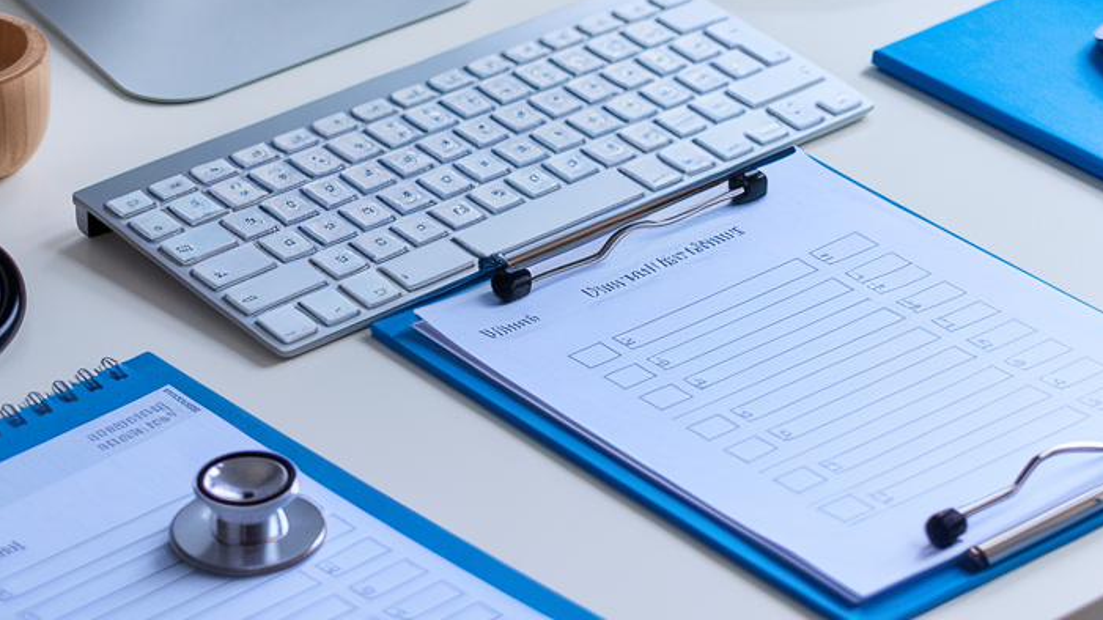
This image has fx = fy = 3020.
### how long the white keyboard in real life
28.3 centimetres

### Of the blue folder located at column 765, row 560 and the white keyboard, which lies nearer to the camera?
The blue folder

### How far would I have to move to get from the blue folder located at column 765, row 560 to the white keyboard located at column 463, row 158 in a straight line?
24.8 centimetres

